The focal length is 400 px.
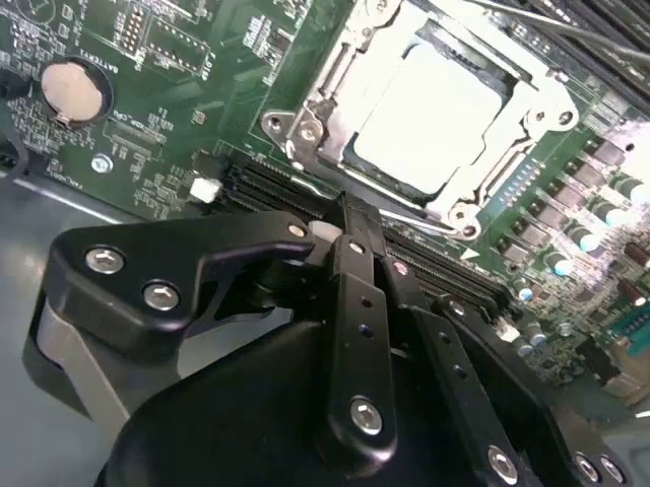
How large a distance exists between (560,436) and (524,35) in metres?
0.125

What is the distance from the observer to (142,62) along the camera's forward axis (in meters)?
0.141

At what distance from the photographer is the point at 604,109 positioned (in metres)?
0.151

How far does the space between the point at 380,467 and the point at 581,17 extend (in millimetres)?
153

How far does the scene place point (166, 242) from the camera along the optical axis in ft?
0.280

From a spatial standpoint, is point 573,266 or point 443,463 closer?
point 443,463

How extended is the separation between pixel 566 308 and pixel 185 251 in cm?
19.5

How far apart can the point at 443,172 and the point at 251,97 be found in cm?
7.8

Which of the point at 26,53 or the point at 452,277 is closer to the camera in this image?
the point at 26,53

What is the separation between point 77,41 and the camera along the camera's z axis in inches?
5.38

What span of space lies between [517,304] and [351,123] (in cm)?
11.5

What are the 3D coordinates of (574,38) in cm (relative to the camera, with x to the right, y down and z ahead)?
(8.7, -7.0, 13.7)

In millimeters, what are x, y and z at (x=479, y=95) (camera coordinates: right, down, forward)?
(55, -51, 141)

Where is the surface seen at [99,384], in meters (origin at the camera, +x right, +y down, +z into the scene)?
(-0.038, 0.024, 0.067)

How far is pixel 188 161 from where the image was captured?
0.159m

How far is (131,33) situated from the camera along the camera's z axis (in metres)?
0.136

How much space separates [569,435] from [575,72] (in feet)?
0.406

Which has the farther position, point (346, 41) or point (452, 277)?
point (452, 277)

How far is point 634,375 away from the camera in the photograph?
7.76 inches

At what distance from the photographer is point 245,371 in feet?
0.233

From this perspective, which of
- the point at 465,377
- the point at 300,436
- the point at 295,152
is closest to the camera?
the point at 300,436

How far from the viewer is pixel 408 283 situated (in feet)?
0.405

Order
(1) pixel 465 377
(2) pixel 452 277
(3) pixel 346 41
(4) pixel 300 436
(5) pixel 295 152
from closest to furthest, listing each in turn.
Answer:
(4) pixel 300 436, (1) pixel 465 377, (3) pixel 346 41, (5) pixel 295 152, (2) pixel 452 277
